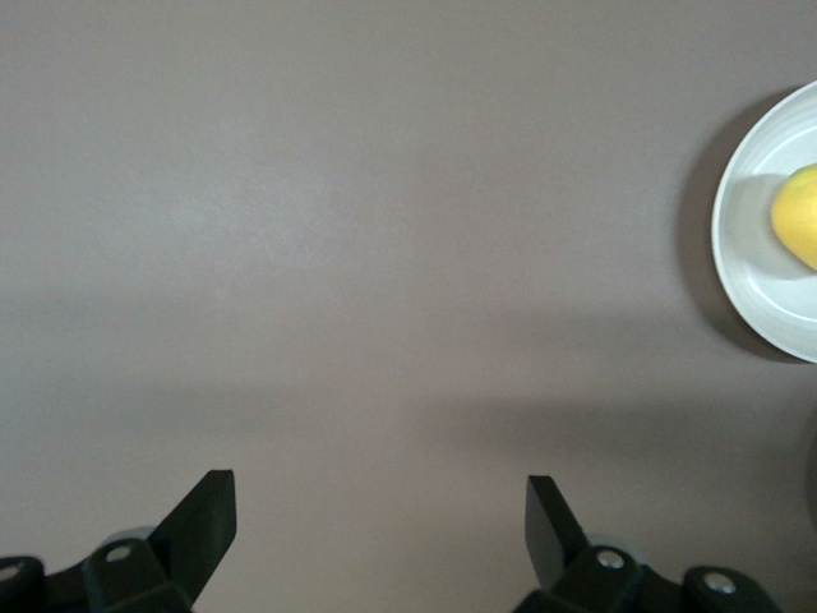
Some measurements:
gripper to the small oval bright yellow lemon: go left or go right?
Right
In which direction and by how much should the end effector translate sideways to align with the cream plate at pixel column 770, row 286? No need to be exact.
10 inches right
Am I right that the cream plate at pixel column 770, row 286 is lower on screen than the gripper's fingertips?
No
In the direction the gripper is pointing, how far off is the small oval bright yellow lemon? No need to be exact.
About 6 inches
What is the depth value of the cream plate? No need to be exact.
About 14 inches
